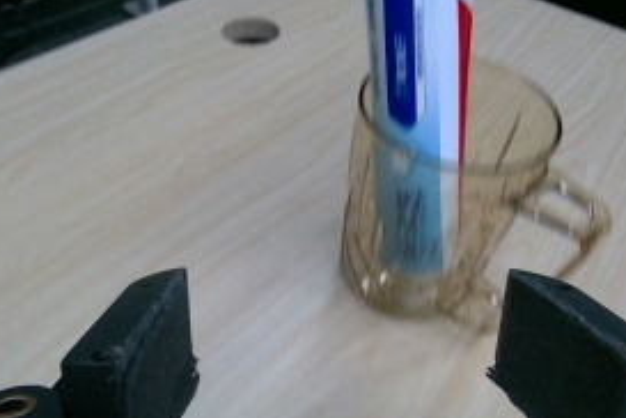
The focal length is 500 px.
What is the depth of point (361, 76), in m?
0.38
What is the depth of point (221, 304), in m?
0.25
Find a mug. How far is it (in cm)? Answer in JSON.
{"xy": [432, 207], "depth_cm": 19.5}
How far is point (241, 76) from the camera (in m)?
0.38
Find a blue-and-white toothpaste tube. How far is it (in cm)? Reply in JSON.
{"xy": [418, 21], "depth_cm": 16.7}
